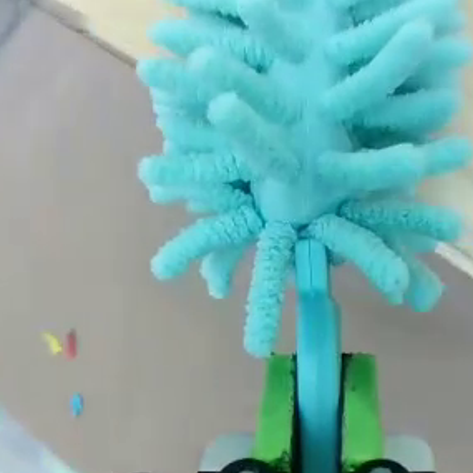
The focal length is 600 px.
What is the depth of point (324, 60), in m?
0.115
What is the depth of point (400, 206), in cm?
12.0
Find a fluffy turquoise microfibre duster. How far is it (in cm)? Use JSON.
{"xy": [304, 102], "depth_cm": 11.5}
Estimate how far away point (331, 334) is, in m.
0.125
